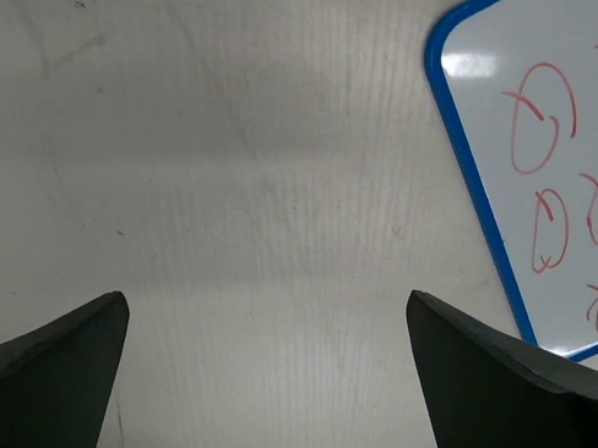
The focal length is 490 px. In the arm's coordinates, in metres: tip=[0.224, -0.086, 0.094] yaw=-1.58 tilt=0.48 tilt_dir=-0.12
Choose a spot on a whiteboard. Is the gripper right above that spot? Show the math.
Whiteboard: pixel (544, 65)
Going straight down, the gripper lands at: (245, 211)
Gap right in the image ~ 0.130 m
Gap up in the image ~ 0.066 m
Image right, in the arm's axes = (cos(yaw), sin(yaw)) = (cos(-1.58), sin(-1.58)) = (-0.009, -1.000)
Image up, in the arm's axes = (-sin(yaw), cos(yaw)) = (1.000, -0.009)
Move = gap right * image right + gap up * image up = 0.130 * (-0.009, -1.000) + 0.066 * (1.000, -0.009) = (0.065, -0.131) m
Goal = tip + move = (0.224, -0.086) + (0.065, -0.131) = (0.289, -0.217) m
Distance to move = sqrt(0.065**2 + (-0.131)**2) = 0.146 m
Lined up (within 0.02 m)? 0.146 >= 0.02, so no
